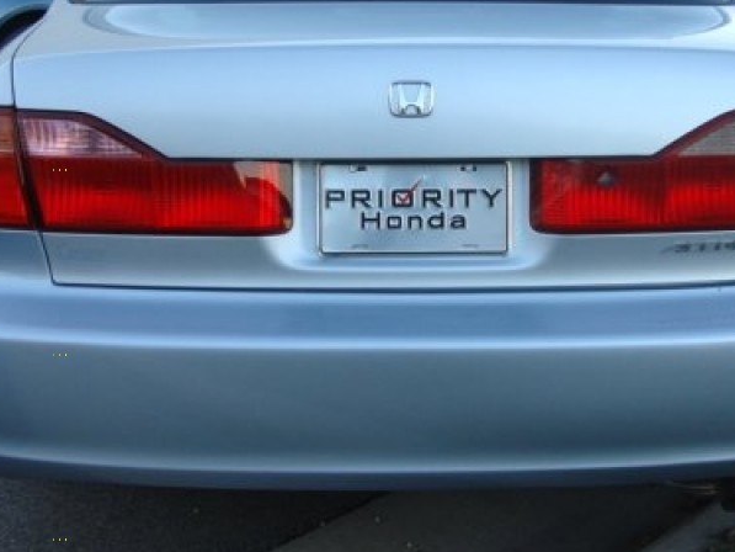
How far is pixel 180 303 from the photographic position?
104 inches

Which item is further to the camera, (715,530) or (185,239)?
(715,530)

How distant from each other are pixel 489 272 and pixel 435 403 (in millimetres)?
262

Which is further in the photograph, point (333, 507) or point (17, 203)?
point (333, 507)

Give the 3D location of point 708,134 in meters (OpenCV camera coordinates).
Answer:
(0.64, -0.26, 2.65)

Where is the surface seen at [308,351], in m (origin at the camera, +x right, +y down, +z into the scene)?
(-0.10, 0.13, 2.57)

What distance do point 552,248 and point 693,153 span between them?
0.32 meters

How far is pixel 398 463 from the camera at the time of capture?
2.65 m

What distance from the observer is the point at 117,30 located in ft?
9.65

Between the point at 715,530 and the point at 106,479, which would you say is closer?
the point at 106,479

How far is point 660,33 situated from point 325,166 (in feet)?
2.48

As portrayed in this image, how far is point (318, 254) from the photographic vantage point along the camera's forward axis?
8.70ft

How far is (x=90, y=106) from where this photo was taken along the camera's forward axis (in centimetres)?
268

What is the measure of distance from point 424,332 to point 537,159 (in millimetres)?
379

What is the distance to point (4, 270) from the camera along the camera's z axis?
2.77 m

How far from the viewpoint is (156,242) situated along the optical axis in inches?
105

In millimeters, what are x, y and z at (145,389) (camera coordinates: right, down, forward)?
(-401, 206, 2630)

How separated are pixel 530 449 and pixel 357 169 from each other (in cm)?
60

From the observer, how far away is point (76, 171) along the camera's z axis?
8.85 feet

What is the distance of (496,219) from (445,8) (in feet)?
1.99

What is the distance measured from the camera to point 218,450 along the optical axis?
8.77 feet
